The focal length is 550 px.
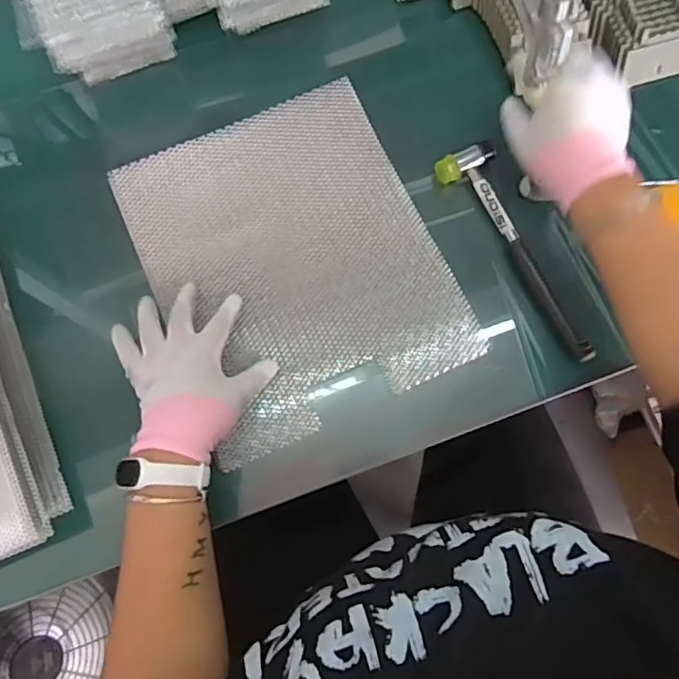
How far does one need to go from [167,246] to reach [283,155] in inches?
6.05

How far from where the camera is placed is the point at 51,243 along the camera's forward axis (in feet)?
2.909

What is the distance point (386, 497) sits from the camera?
1192 millimetres

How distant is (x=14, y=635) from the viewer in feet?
2.870

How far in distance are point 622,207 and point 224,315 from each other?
1.171ft

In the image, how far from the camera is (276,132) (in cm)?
58.7

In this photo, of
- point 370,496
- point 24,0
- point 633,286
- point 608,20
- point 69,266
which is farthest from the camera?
point 370,496

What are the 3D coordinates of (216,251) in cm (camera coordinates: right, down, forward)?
(-12.5, -8.9, 56.2)

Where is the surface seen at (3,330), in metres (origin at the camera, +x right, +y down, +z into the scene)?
(-0.322, -0.008, 0.530)

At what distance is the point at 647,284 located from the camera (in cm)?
44.0

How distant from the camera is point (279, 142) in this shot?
584 millimetres

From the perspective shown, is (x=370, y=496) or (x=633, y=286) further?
(x=370, y=496)

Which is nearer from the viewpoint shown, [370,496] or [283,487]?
[283,487]

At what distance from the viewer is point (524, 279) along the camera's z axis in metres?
0.544

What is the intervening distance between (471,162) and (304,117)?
0.182m

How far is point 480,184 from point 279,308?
0.780 feet

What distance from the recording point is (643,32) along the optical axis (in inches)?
22.20

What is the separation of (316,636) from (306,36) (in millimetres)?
662

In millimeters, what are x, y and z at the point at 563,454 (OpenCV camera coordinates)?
(295, 152, 728)

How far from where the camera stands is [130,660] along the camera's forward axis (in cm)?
38.9

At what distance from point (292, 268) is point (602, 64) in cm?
33.3

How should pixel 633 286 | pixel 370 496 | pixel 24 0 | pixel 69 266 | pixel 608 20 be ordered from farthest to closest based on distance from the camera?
pixel 370 496, pixel 69 266, pixel 608 20, pixel 24 0, pixel 633 286

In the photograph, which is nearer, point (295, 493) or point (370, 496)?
point (295, 493)
